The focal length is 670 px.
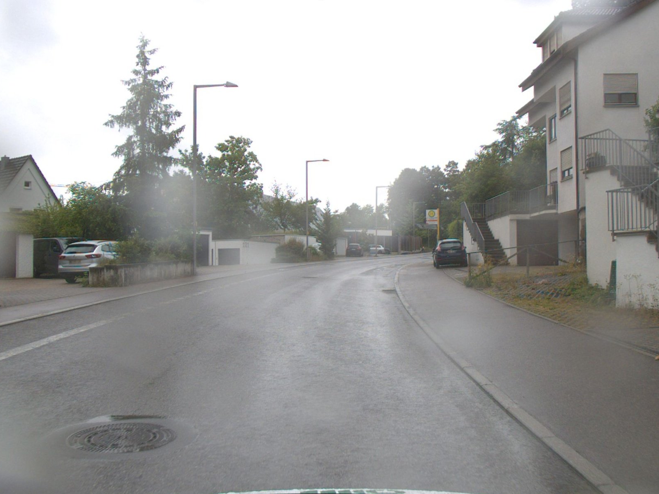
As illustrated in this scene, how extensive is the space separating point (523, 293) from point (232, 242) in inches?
1680

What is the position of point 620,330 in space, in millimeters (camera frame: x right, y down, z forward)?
(4847, 1329, 11187)

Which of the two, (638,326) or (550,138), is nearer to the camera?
(638,326)

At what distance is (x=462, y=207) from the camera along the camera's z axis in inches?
1572

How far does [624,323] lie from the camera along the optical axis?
481 inches

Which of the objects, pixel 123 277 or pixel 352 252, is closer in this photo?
pixel 123 277

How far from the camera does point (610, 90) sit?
93.2 ft

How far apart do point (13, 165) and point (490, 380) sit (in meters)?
54.8

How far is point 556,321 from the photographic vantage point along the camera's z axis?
1253 cm

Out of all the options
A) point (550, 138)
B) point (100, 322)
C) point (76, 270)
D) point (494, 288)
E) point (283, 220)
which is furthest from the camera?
point (283, 220)

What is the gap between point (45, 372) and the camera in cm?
805

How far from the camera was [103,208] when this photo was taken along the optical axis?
2988 centimetres

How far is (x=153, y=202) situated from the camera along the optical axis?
31.2m

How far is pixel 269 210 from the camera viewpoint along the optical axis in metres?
73.5

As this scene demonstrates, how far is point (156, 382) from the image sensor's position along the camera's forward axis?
7.67 metres

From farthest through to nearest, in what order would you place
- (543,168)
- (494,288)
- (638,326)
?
(543,168)
(494,288)
(638,326)

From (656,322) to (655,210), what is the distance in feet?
14.9

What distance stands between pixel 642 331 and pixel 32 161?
51.7m

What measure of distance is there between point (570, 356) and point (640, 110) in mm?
22946

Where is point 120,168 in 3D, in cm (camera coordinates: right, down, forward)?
(-952, -338, 3009)

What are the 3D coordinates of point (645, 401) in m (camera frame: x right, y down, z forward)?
(3.06, 1.43, 6.51)

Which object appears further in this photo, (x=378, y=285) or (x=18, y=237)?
(x=18, y=237)

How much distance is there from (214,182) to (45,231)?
98.8 feet
